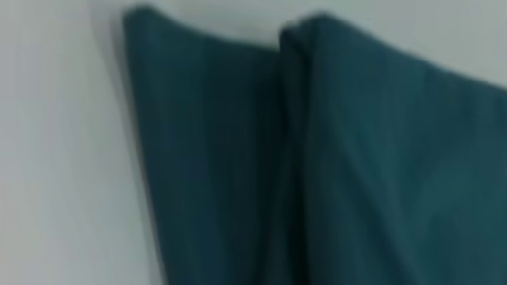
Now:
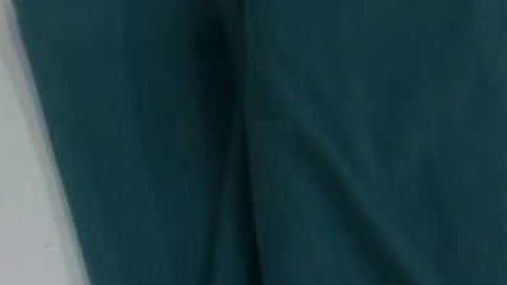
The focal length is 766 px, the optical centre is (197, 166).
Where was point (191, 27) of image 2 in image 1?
[254, 77]
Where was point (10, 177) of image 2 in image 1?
[105, 161]
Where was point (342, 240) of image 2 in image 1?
[375, 263]
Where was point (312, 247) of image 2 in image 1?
[352, 264]
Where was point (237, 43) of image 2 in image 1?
[297, 95]
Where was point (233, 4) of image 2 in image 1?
[296, 65]
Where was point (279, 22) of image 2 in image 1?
[339, 82]
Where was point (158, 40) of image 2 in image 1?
[228, 82]
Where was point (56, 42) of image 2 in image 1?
[151, 63]
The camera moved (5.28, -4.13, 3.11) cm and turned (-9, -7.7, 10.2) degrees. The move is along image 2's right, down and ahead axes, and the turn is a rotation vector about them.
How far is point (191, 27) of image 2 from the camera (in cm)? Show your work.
Same point in image 1: (254, 77)
Lens distortion: small
Without the rotation = (254, 77) rotated by (9, 7.7, -10.2) degrees = (334, -69)
Parallax in x = 334 - 191 = 143 px
Pixels from centre = 334 - 197 = 137 px
Depth = (focal length * move right - pixels from centre * move ahead) / parallax = (766 * 5.28 - 137 * 3.11) / 143 = (4044.48 - 426.07) / 143 = 3618.41 / 143 = 25.3 cm
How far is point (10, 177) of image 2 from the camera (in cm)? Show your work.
Same point in image 1: (105, 161)
Lens distortion: small
Without the rotation = (105, 161) rotated by (9, 7.7, -10.2) degrees = (197, 48)
Parallax in x = 197 - 10 = 187 px
Pixels from centre = 197 - 197 = 0 px
Depth = (focal length * move right - pixels from centre * move ahead) / parallax = (766 * 5.28 - 0 * 3.11) / 187 = (4044.48 - 0) / 187 = 4044.48 / 187 = 21.6 cm
